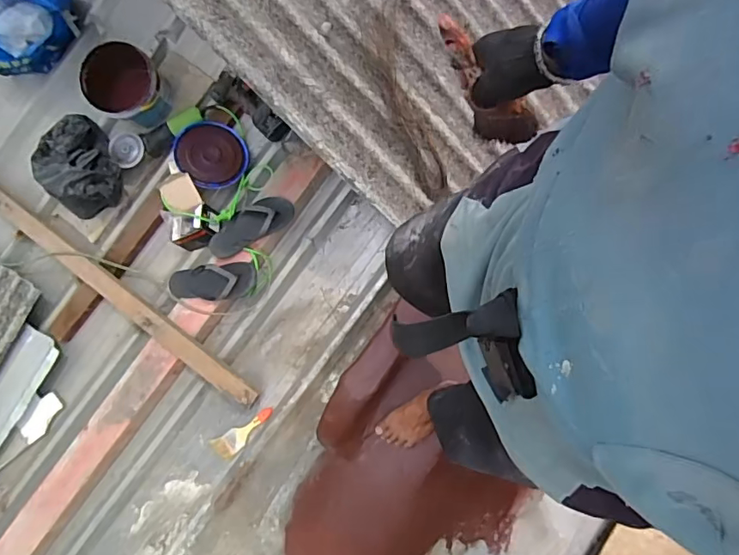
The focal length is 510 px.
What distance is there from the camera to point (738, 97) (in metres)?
0.15

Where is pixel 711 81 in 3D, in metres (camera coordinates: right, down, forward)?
(0.106, -0.061, 0.163)

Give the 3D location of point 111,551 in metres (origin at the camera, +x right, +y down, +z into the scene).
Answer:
(-0.792, 0.840, 1.553)

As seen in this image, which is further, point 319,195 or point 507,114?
point 319,195

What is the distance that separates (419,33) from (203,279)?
0.86m

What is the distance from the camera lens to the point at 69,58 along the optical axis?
174.6 cm

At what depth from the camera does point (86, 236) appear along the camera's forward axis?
1.65m

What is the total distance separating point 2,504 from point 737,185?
207.3cm

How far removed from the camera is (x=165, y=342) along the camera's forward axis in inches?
57.92

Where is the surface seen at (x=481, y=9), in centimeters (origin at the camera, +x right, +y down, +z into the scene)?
(25.8, -62.2, 120.2)

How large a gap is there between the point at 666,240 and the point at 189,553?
1.66 m

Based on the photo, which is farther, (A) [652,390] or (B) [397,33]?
(B) [397,33]

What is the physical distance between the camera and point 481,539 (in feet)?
3.02

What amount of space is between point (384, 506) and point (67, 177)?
4.075 feet

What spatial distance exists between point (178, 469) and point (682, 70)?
1680mm

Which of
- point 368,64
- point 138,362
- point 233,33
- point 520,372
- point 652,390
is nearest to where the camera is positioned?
point 652,390

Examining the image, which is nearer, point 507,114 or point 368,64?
point 507,114

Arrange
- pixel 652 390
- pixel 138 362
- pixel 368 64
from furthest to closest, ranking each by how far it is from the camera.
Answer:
pixel 138 362, pixel 368 64, pixel 652 390

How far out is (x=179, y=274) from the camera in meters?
1.49

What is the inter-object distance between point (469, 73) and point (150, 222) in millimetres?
1227

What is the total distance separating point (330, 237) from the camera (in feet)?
5.09

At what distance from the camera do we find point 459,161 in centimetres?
119.1

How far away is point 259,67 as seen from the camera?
1.01m
